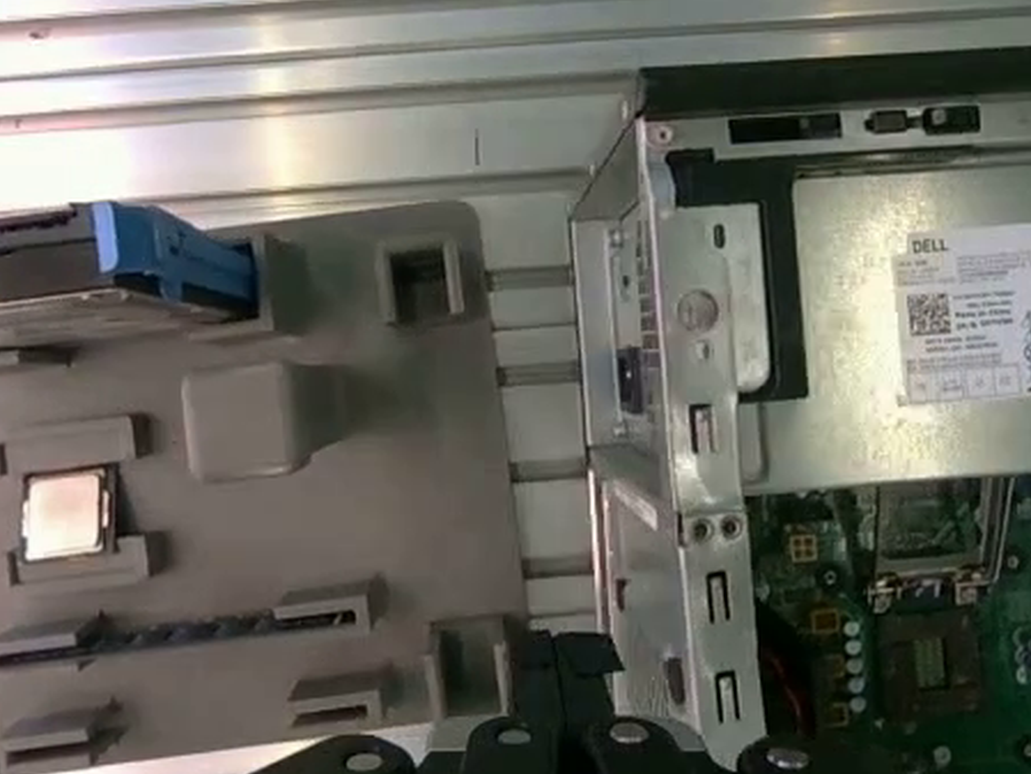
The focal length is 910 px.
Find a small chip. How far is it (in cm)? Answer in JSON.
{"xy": [67, 506], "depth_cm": 35.5}
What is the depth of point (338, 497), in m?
0.367
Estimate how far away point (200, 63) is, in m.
0.380
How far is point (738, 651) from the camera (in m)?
0.204
